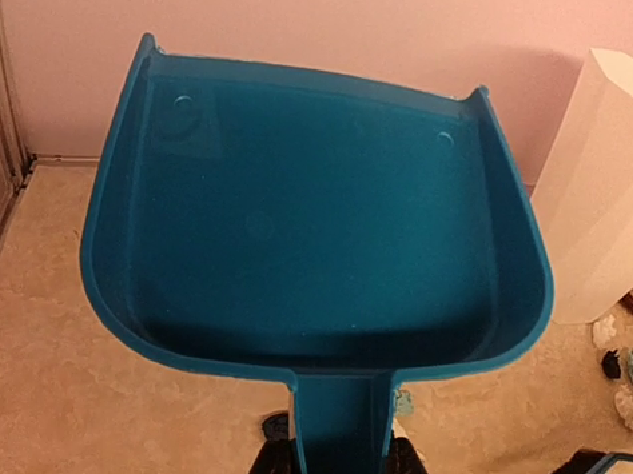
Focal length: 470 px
- I'm wondering how far the blue dustpan located at column 315, row 224 is from point column 505, row 425. [m]
- About 0.400 metres
- need distance point column 576, row 422 to point column 261, row 290
[m]
- About 0.471 metres
- Find the distance between the blue dustpan located at column 315, row 224 and the camera. [m]
- About 0.128 metres
- Tell me how far into the scene point column 505, row 425 sits, measured from the camera. [m]
- About 0.423 metres
- In this picture, how far from the camera is point column 576, row 422? [m]
- About 0.433 metres
- Does point column 309, row 175 or point column 617, row 47 sit farther from the camera?
- Point column 617, row 47
- Need depth of point column 261, row 290 from the camera. [m]
- About 0.118 metres
